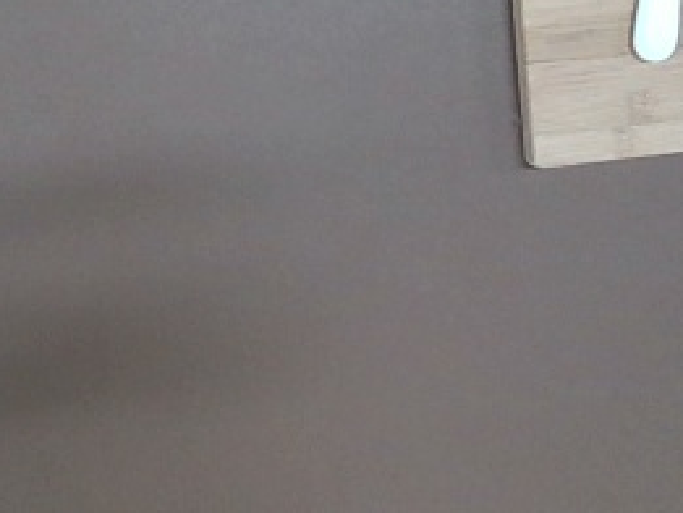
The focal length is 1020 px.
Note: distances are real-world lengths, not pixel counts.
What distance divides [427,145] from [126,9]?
17.4cm

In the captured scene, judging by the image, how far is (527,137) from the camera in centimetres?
54.0

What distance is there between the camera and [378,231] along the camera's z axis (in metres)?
0.550

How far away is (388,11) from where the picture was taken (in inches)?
20.73

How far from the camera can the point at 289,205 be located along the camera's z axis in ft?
1.776

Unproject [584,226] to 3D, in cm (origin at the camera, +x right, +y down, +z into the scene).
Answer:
(13.1, -1.7, 56.3)

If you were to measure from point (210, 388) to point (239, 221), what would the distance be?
9.4cm

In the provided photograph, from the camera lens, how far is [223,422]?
0.562 meters

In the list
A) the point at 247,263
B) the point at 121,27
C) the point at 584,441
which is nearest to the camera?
the point at 121,27

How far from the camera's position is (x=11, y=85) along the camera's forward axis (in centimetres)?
51.1

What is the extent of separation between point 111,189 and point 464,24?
205mm

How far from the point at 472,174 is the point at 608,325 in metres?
0.115

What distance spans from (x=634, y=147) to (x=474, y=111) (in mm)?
85

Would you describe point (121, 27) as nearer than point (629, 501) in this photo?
Yes

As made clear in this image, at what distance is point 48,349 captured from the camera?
1.779ft

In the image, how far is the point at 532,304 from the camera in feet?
1.866

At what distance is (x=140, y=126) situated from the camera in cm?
52.3

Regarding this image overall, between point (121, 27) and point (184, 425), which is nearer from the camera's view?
point (121, 27)

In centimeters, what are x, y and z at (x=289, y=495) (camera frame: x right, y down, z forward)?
(-3.0, 13.3, 57.6)

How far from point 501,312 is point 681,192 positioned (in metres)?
0.117

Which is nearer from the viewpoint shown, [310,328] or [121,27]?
[121,27]

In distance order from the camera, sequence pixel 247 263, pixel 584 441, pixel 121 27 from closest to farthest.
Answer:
pixel 121 27 < pixel 247 263 < pixel 584 441

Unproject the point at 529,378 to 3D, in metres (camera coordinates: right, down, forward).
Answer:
(0.103, 0.066, 0.578)
